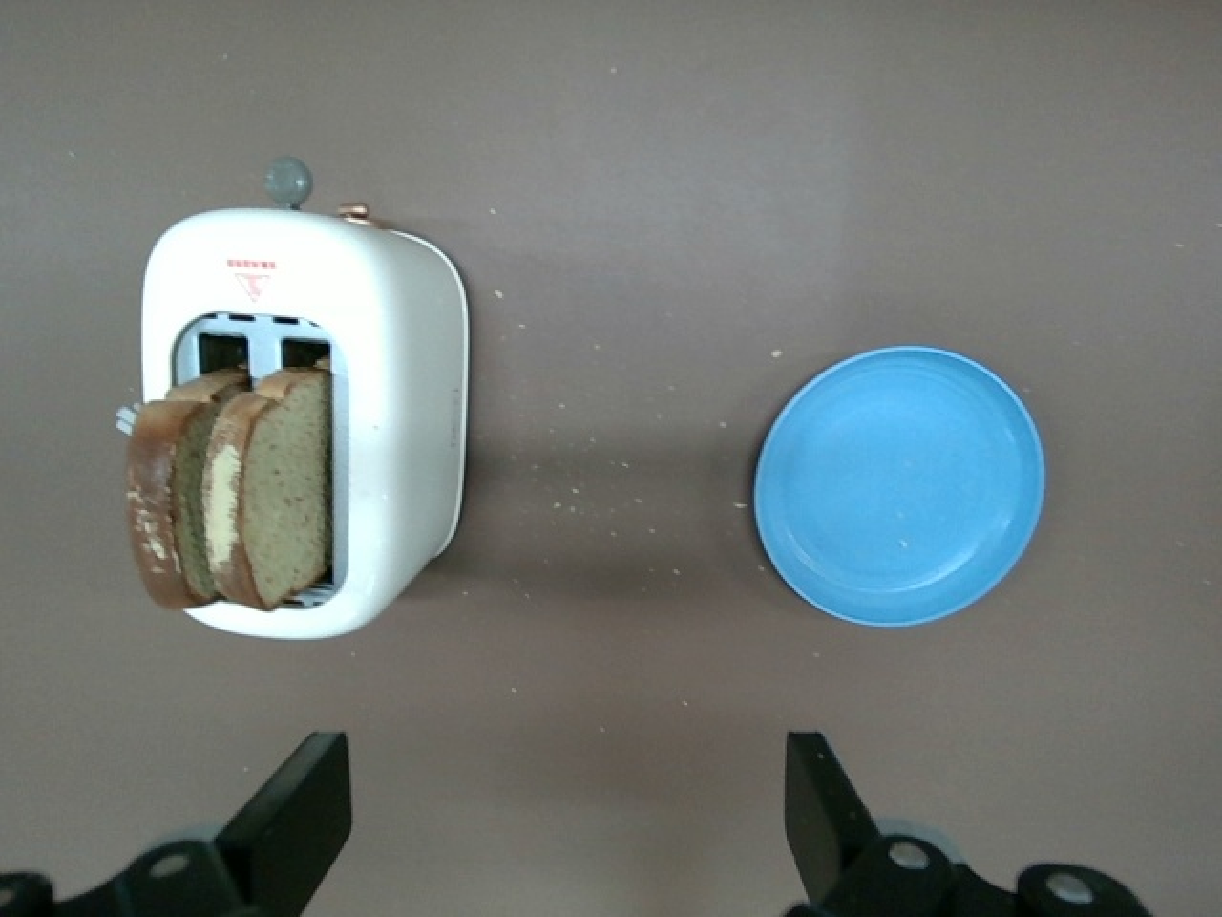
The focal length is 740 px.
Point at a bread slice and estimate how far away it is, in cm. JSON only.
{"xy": [167, 447], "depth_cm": 30.6}
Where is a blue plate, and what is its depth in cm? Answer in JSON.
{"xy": [902, 467], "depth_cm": 52.3}
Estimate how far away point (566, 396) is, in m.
0.52
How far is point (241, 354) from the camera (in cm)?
39.1
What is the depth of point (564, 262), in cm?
50.4
